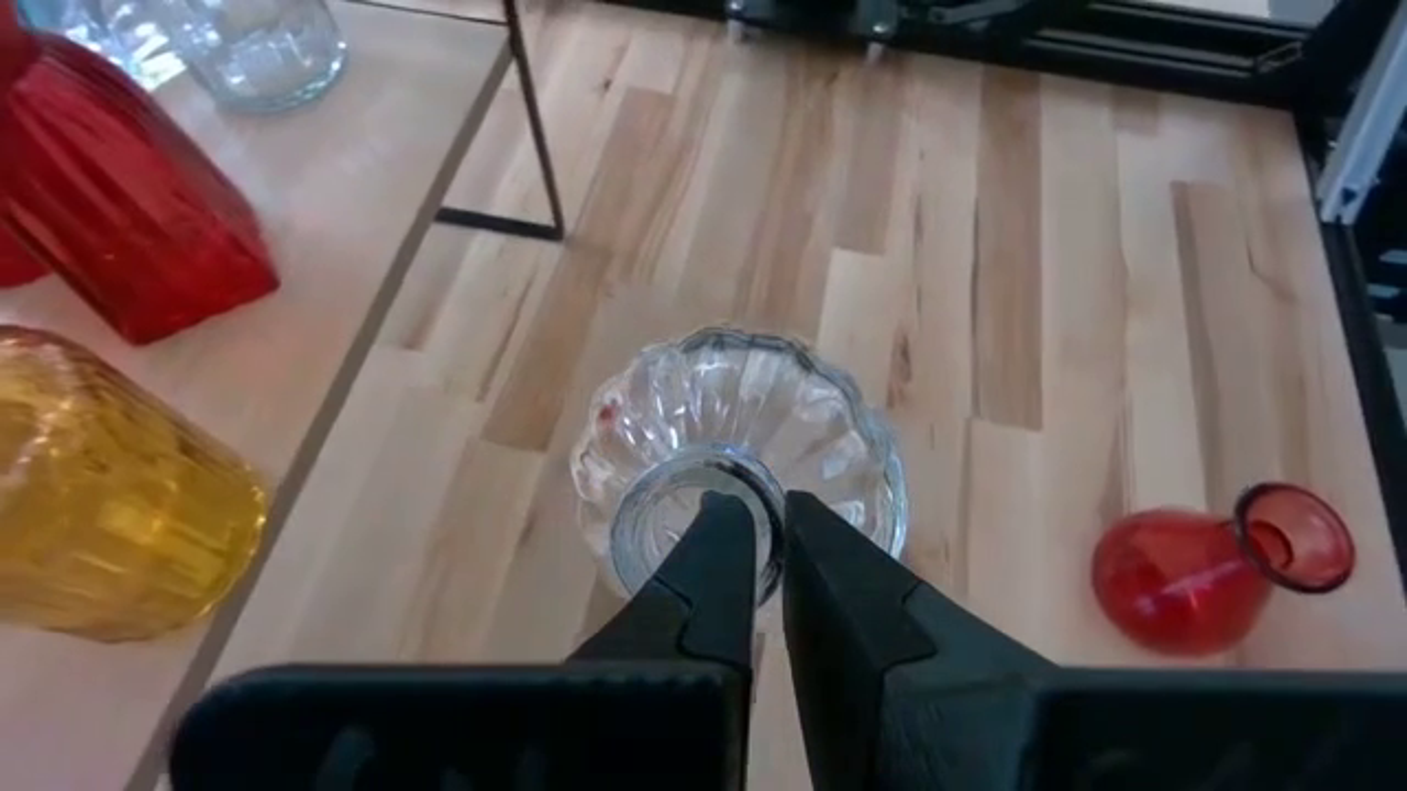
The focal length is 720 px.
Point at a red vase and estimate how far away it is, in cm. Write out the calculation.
Location: (1190, 567)
Opposite edges: (1211, 514), (1240, 638)
Size in pixels = sqrt((1240 - 1211)^2 + (638 - 514)^2) = 127 px
True size: about 5.8 cm
Depth = focal length * true size / size in pixels = 720 * 5.8 / 127 = 32.9 cm
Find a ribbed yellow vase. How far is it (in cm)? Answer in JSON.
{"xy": [135, 502], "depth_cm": 16.6}
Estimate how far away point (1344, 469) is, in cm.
39.4
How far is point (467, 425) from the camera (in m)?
0.39
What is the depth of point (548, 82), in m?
0.52
